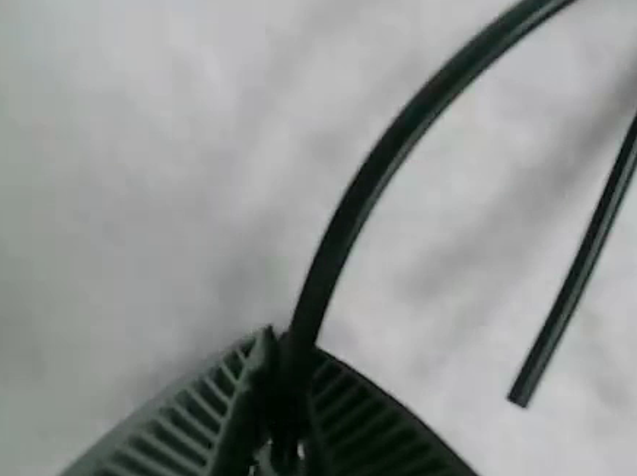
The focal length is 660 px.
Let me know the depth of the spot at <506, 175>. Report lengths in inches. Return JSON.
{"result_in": 4.6}
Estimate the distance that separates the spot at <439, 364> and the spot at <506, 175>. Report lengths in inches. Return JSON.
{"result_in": 1.5}
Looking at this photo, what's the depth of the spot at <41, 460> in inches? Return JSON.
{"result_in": 5.6}
